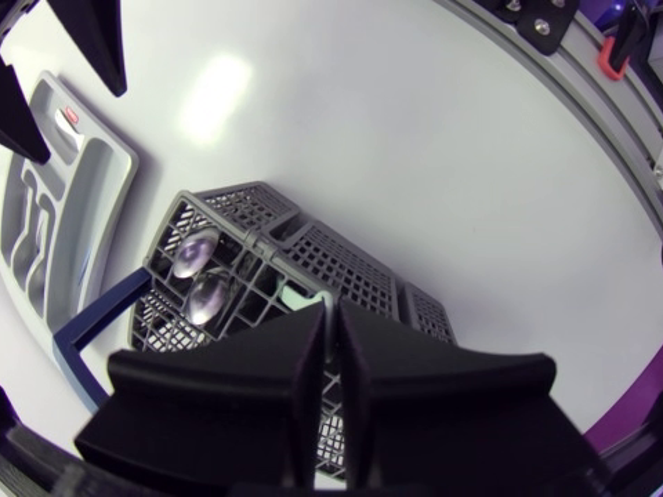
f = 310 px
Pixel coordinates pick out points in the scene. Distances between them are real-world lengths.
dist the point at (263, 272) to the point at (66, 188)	30.9 centimetres.
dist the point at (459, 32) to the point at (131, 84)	34.7 centimetres.
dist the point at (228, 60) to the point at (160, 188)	15.1 centimetres.
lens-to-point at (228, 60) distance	24.7 centimetres.
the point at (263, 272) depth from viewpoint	16.6 centimetres.
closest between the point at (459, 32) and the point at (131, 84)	The point at (459, 32).
